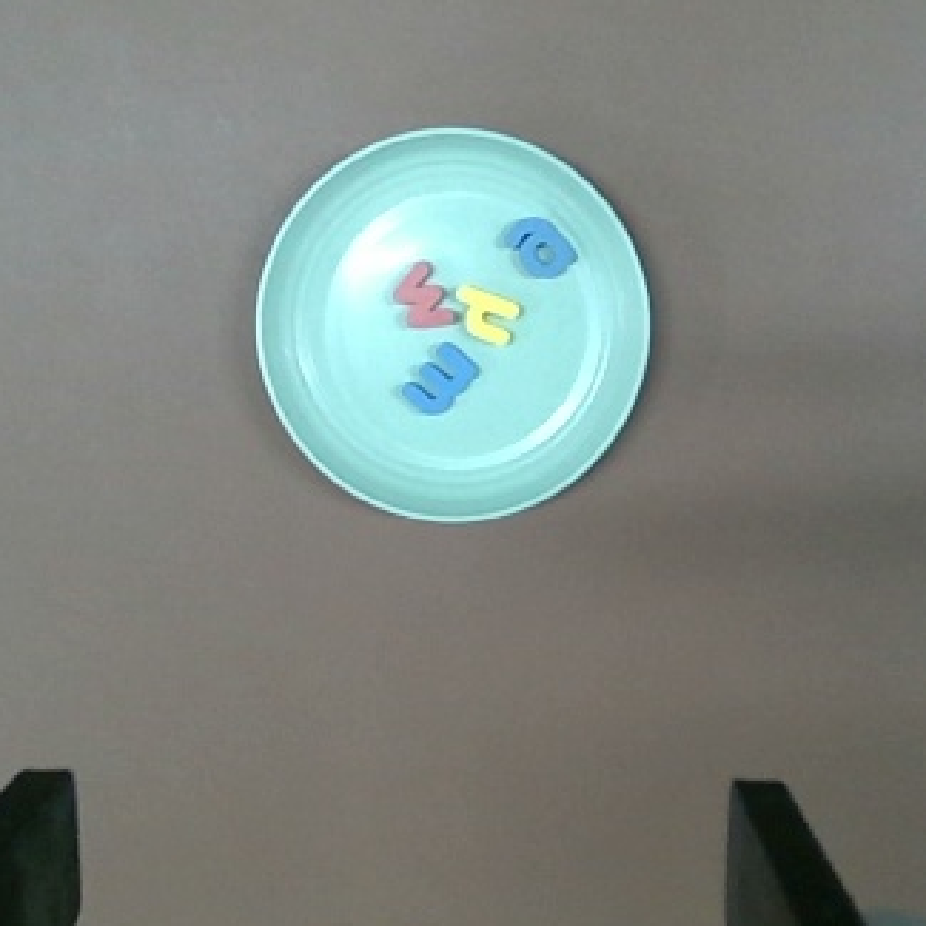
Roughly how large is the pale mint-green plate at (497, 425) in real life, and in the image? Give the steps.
Physical size ≈ 19.9 cm
Opposite edges: (257, 324), (648, 324)
Apparent size = 648 − 257 = 391 px
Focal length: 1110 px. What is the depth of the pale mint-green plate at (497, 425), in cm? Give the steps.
Depth = focal length × physical size ÷ apparent size = 1110 × 19.9 ÷ 391 = 56.5 cm
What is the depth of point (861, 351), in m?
0.583
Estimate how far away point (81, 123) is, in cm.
57.4
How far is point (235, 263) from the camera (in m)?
0.582
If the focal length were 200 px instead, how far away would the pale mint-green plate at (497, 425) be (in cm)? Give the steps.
Depth = focal length × physical size ÷ apparent size = 200 × 19.9 ÷ 391 = 10.2 cm
